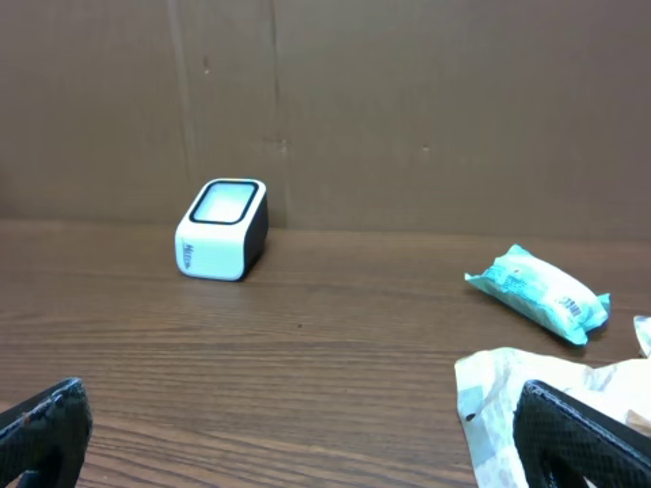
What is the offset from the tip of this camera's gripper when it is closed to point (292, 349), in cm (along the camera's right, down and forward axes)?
(-2.5, 6.2, 30.8)

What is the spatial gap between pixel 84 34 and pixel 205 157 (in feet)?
0.790

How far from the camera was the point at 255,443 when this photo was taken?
0.308m

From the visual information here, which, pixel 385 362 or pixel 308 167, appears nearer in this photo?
pixel 385 362

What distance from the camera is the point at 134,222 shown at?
0.700 meters

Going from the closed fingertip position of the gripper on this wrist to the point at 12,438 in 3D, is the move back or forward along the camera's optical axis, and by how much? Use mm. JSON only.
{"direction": "back", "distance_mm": 27}

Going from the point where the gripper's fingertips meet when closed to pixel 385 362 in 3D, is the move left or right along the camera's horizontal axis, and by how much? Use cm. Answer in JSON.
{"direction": "right", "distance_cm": 5.7}

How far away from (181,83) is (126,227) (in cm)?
24.1

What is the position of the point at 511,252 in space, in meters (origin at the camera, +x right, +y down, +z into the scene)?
(0.192, 0.009, 0.465)

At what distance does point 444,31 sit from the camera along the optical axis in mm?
527

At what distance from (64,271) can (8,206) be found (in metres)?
0.312

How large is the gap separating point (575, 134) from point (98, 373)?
587 millimetres

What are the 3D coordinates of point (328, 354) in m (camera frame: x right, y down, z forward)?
(0.002, 0.098, 0.394)

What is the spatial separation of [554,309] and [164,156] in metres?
0.549

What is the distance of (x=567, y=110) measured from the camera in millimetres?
539

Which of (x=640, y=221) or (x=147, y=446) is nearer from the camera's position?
(x=147, y=446)

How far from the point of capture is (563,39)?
512 mm

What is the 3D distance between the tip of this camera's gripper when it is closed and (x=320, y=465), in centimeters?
22.7

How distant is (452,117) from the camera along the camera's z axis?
0.564 metres

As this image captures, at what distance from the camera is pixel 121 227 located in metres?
0.682

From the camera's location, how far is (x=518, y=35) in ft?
1.694

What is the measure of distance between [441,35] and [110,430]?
533 millimetres

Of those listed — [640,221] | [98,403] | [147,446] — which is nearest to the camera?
[147,446]

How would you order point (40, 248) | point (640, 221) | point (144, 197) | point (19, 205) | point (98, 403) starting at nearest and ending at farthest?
point (98, 403)
point (640, 221)
point (40, 248)
point (144, 197)
point (19, 205)

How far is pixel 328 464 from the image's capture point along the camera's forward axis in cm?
29.3

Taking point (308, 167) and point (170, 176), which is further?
point (170, 176)

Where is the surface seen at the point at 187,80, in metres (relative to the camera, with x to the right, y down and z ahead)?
(-0.193, -0.229, 0.603)
